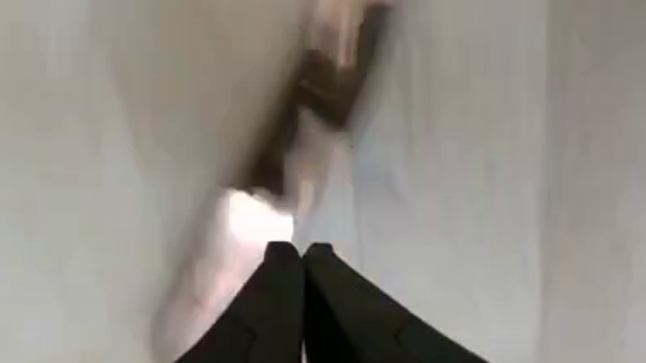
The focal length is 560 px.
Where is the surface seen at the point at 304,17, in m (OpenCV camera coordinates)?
(-0.004, -0.035, 0.119)

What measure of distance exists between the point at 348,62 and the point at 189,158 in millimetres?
42

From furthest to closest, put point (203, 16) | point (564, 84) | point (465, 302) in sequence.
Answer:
point (465, 302) > point (564, 84) > point (203, 16)

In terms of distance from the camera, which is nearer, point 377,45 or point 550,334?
point 377,45

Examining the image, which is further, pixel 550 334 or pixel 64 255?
pixel 550 334

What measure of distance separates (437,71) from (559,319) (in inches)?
3.31

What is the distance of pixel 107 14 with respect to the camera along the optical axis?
11.1cm

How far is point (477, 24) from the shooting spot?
0.417 ft

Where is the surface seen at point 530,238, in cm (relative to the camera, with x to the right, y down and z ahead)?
(5.3, 1.5, 15.4)

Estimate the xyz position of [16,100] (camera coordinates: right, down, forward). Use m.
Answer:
(-0.068, -0.018, 0.114)

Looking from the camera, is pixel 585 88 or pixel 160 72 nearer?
pixel 160 72

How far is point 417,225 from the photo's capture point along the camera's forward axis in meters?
0.146

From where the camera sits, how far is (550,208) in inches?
5.93

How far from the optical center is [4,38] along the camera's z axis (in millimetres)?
108

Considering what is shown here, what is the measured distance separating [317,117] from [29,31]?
0.215 ft

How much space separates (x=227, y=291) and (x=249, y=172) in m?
0.034

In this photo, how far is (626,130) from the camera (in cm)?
14.5

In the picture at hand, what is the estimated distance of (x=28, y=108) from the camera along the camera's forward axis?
0.377 ft

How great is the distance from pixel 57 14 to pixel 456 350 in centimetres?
9.8

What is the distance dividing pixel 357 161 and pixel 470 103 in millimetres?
29

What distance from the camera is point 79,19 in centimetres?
11.0

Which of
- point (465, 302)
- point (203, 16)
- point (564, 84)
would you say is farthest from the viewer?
point (465, 302)

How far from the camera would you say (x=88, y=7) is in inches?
4.30
